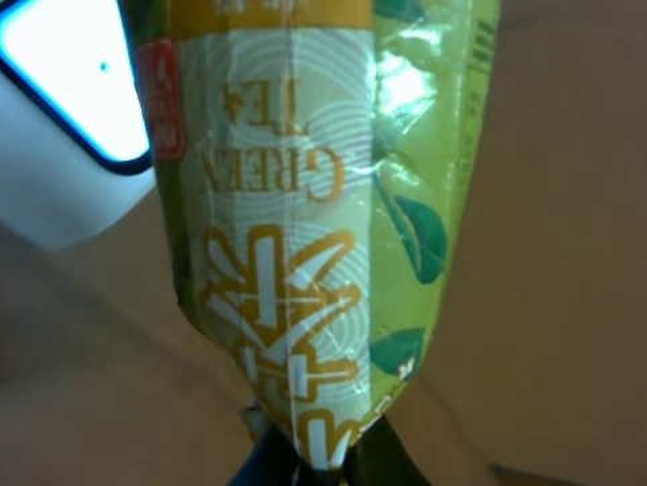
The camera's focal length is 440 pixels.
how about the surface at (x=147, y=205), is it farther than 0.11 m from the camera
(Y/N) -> Y
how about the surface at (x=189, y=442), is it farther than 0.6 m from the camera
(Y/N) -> N
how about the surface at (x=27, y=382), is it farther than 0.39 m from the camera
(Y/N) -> N
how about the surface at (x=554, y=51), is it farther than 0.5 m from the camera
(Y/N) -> N
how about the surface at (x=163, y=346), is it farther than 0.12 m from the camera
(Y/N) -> Y
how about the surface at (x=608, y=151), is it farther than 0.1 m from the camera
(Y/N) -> Y
